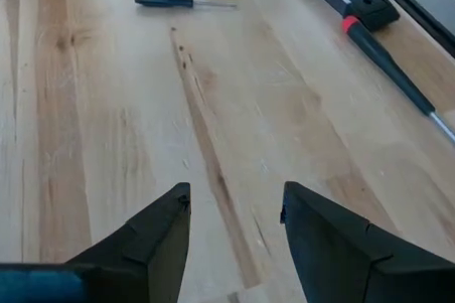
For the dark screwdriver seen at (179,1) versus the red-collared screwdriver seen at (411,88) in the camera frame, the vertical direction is up.
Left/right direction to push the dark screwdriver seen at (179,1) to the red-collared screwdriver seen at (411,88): right.
